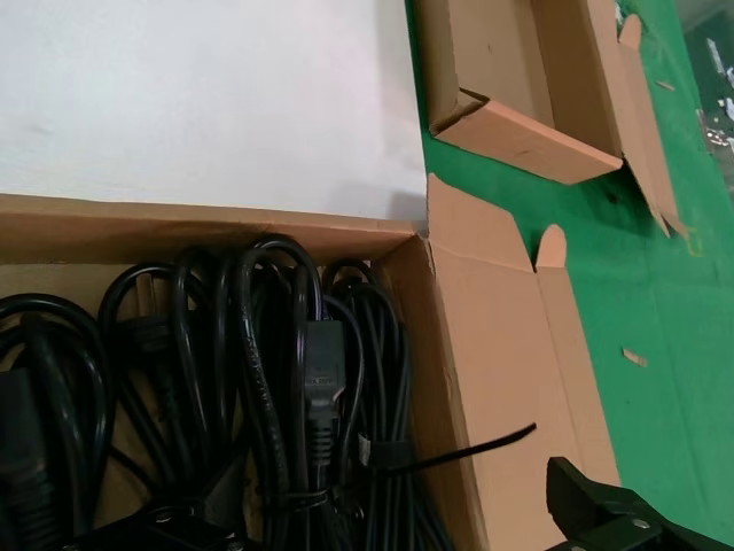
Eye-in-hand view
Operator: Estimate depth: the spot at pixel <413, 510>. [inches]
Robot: about 7.7 inches
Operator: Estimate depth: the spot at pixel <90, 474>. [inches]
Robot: about 5.6 inches
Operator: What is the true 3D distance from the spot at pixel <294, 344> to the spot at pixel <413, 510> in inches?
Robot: about 3.7 inches
